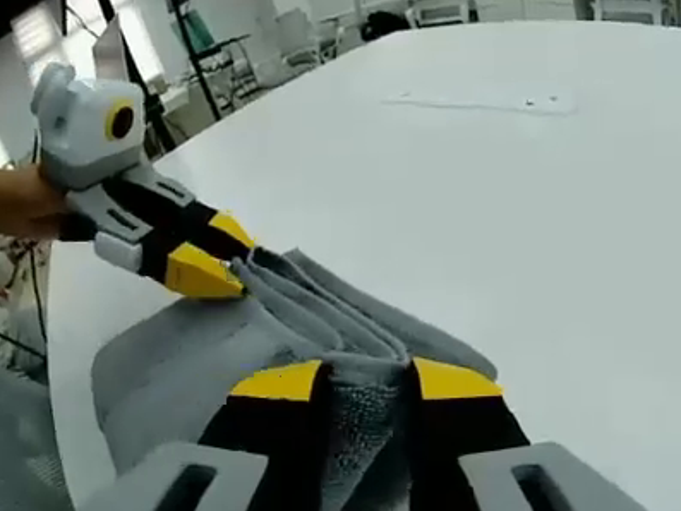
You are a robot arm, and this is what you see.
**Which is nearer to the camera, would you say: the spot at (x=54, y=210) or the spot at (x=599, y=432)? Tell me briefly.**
I'd say the spot at (x=599, y=432).

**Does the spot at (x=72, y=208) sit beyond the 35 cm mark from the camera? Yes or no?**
No

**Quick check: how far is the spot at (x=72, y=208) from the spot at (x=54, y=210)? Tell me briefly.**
Straight line: 3.0 cm.

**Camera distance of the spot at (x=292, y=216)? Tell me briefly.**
It's 34.8 cm away.

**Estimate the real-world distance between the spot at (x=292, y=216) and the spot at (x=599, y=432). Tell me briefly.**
That's roughly 30.6 cm.

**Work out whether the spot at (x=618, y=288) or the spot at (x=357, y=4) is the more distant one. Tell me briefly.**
The more distant is the spot at (x=357, y=4).

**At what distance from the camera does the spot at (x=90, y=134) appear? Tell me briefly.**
18.0 cm.

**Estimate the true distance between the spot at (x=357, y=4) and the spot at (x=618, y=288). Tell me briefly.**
Around 311.3 cm, point to point.

